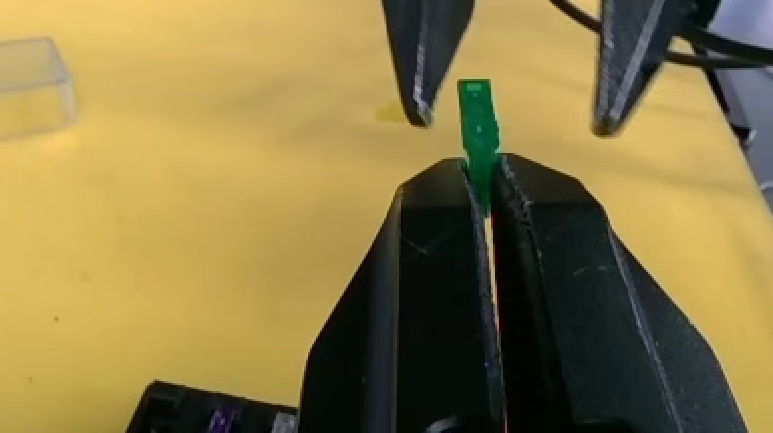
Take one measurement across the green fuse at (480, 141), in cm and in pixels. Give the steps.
True span ~ 1.7 cm
Opposite edges: (474, 81), (488, 213)
Apparent span = sqrt((488 - 474)**2 + (213 - 81)**2) = 133 px
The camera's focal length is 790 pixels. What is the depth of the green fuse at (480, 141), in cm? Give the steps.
Depth = focal length * true span / apparent span = 790 * 1.7 / 133 = 10.1 cm
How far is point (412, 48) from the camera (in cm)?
11.1
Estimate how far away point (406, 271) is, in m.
0.070
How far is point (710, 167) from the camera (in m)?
0.349
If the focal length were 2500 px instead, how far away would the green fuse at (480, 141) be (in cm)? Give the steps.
Depth = focal length * true span / apparent span = 2500 * 1.7 / 133 = 32.0 cm
